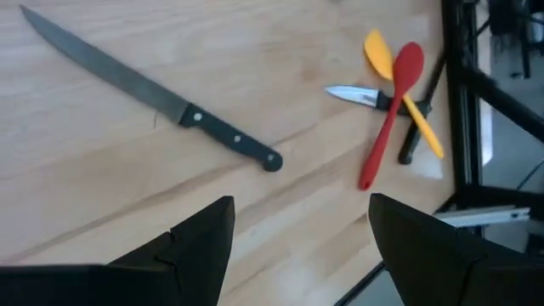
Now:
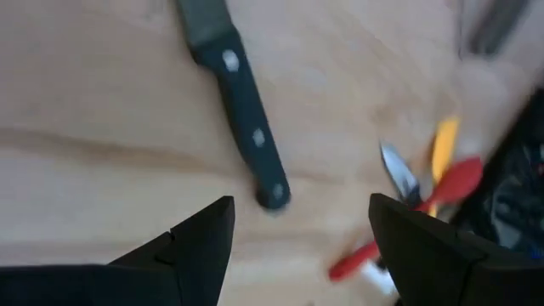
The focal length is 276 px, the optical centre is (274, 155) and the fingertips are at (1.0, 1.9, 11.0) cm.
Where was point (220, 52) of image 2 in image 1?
[192, 116]
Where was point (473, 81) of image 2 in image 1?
out of view
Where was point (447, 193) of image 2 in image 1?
[404, 80]
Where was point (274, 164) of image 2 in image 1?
[258, 146]
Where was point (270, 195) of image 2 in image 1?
[268, 162]
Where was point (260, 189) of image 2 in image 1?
[264, 162]
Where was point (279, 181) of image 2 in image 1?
[268, 153]
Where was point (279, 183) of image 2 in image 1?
[269, 153]
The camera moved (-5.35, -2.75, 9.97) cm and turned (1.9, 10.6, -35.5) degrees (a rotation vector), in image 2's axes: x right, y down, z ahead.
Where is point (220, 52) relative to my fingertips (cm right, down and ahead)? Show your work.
Same point in image 1: (192, 116)
Lens distortion: small
Corrected for the turn = (192, 116) rotated by (-1.9, -10.6, 35.5) degrees = (175, 64)
Parallax in x = 175 - 220 = -45 px
Pixels from centre = 175 - 274 = -99 px
Depth = (focal length · move right - pixels from centre · move ahead) / parallax = (276 · (-5.35) - (-99) · 9.97) / (-45) = (-1476.6 - (-987.03)) / (-45) = -489.57 / (-45) = 10.9 cm
Right of the camera = (x - centre x) · depth / focal length = (220 - 274) · 10.9 / 276 = -2.1 cm
Down from the camera = (y - centre y) · depth / focal length = (52 - 155) · 10.9 / 276 = -4.1 cm
Offset = (right, down, depth) - fingertips = (-2.1, -4.1, 10.9) - (1.0, 1.9, 11.0) = (-3.1, -6.0, -0.1) cm
Between the fingers? no
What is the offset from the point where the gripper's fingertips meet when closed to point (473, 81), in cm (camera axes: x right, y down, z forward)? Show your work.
Same point in image 1: out of view, so can't triangulate
Depth ≈ 25.3 cm
Right of the camera ≈ 18.5 cm
Down from the camera ≈ -7.0 cm
Offset = (right, down, depth) - fingertips = (18.5, -7.0, 25.3) - (1.0, 1.9, 11.0) = (17.5, -8.9, 14.3) cm
Between the fingers? no
